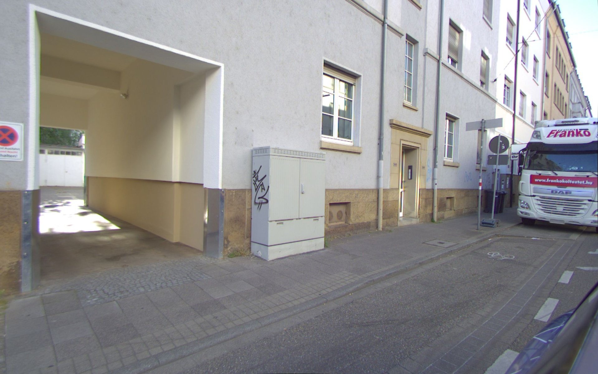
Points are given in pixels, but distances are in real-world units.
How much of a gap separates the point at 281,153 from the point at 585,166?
1039cm

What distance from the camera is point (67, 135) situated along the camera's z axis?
122 feet

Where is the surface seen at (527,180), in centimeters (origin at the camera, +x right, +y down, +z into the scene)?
(809, -9, 1078)

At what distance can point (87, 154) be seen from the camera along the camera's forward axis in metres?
12.4

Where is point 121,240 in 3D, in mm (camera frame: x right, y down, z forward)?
(-3494, 1104, 6226)

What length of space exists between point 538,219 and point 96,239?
14152 mm

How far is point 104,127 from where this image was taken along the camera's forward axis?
34.0 ft

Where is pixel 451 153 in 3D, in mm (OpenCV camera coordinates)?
(6375, -1171, 12561)

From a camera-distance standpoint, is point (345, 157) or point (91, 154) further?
point (91, 154)

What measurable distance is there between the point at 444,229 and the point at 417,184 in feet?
5.87

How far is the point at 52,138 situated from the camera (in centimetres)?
3572

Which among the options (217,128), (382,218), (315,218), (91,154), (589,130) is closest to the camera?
(217,128)

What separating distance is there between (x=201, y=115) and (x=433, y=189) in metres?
8.25

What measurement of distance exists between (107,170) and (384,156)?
8.73 m

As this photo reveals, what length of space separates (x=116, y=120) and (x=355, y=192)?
24.2ft

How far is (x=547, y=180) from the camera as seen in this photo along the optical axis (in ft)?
33.9

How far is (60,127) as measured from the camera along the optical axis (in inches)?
479

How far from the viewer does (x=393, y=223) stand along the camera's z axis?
8898 millimetres

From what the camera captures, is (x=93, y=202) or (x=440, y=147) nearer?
(x=440, y=147)

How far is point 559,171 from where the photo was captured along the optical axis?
10.1m

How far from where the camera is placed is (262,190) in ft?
17.4

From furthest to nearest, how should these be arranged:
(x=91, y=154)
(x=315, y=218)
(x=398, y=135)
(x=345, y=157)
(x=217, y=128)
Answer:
(x=91, y=154), (x=398, y=135), (x=345, y=157), (x=315, y=218), (x=217, y=128)
